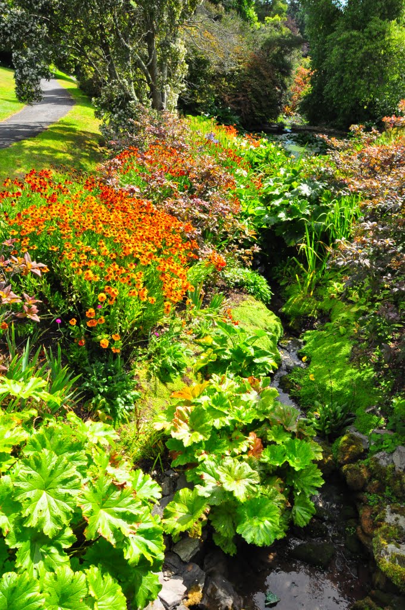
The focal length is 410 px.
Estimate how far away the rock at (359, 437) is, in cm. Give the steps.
Edges: (348, 427), (369, 445)
Physical size ≈ 24.2 cm
Size in the image = √((369 − 348)² + (445 − 427)²) = 28 px
Distance from the camera = focal length × physical size ÷ size in the image = 410 × 24.2 ÷ 28 = 354.4 cm
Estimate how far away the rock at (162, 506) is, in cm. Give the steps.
Edges: (173, 494), (160, 517)
Physical size ≈ 18.7 cm
Size in the image = √((173 − 160)² + (517 − 494)²) = 26 px
Distance from the camera = focal length × physical size ÷ size in the image = 410 × 18.7 ÷ 26 = 294.9 cm
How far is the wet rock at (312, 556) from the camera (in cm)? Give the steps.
Edges: (289, 554), (334, 554)
Physical size ≈ 32.3 cm
Size in the image = 334 − 289 = 45 px
Distance from the camera = focal length × physical size ÷ size in the image = 410 × 32.3 ÷ 45 = 294.3 cm
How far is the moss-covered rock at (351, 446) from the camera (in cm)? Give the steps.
Edges: (337, 447), (368, 447)
Physical size ≈ 26.4 cm
Size in the image = 368 − 337 = 31 px
Distance from the camera = focal length × physical size ÷ size in the image = 410 × 26.4 ÷ 31 = 349.2 cm
